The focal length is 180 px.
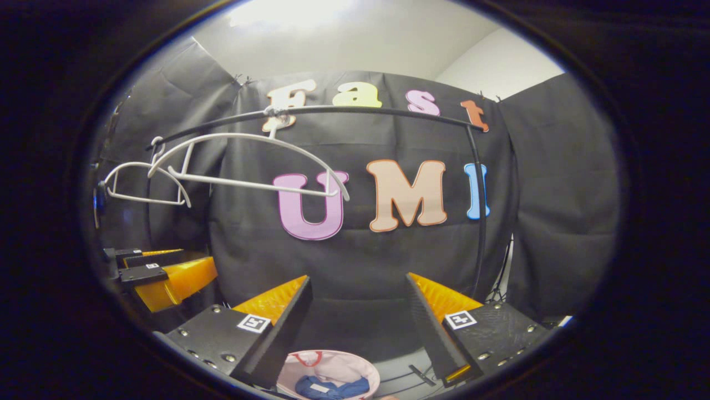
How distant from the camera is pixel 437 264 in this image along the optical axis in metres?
0.698

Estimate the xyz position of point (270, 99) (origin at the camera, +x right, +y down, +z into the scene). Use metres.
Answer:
(-0.455, -0.629, 0.693)

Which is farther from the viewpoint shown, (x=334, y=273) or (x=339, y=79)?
(x=339, y=79)

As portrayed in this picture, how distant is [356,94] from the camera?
2.441 feet

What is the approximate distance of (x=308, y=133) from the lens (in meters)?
0.692

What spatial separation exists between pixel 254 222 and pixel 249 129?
485 millimetres

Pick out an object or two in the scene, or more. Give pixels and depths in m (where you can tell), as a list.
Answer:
- hamper (349, 363)
- rail (361, 110): 0.323 m

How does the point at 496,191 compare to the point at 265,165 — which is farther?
the point at 496,191

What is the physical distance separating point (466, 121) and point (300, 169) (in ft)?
3.224

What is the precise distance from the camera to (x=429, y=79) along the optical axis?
3.023 feet

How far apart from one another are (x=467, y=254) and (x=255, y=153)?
1122 mm

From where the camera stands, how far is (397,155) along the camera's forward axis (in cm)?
71.7

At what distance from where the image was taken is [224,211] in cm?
61.3

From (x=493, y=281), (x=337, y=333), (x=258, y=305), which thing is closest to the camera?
(x=258, y=305)

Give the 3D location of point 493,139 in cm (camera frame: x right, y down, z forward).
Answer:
(87.0, -46.6, 79.9)

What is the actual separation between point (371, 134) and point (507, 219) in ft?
3.053

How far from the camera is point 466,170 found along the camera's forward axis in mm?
743

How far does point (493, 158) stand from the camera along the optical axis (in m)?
0.777
